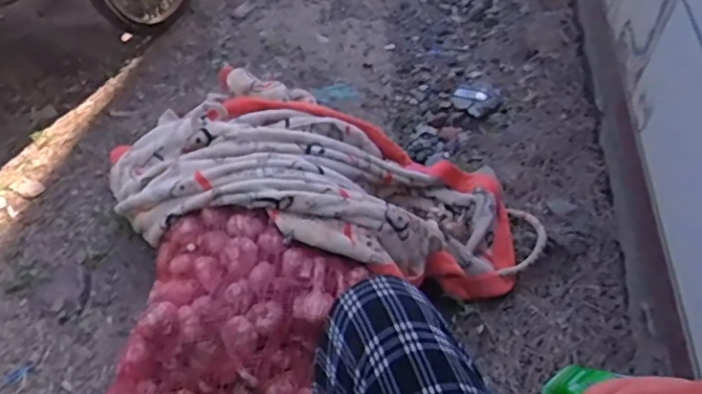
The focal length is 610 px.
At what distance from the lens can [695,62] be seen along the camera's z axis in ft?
2.671

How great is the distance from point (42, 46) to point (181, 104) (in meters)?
0.565

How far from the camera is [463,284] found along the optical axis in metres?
1.130

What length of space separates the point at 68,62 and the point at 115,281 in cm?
76.6

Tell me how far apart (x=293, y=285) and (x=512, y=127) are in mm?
779

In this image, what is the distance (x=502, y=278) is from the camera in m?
1.133

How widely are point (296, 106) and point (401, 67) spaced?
0.609 meters

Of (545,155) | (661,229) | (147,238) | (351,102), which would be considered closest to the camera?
(661,229)

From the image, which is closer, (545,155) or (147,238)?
(147,238)

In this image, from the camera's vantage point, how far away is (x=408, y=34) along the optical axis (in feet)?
5.815

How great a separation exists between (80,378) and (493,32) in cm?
139.7

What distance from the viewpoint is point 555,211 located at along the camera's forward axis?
122.3 cm

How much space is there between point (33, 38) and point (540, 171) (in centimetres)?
145.2

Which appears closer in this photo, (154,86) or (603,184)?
(603,184)

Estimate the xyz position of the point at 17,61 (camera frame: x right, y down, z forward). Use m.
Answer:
(-0.936, -0.380, 1.719)

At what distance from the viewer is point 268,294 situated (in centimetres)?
94.3

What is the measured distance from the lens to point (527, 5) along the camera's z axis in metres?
1.829

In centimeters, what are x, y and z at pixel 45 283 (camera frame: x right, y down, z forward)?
(-56.9, 16.1, 114.0)

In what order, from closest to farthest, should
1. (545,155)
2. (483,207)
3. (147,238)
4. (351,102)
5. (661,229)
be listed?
(661,229) → (147,238) → (483,207) → (545,155) → (351,102)

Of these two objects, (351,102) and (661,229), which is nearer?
(661,229)

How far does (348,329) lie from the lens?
1.986 feet

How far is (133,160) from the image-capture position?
114.8 centimetres

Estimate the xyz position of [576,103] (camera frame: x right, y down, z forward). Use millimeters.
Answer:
(548, -227, 1490)
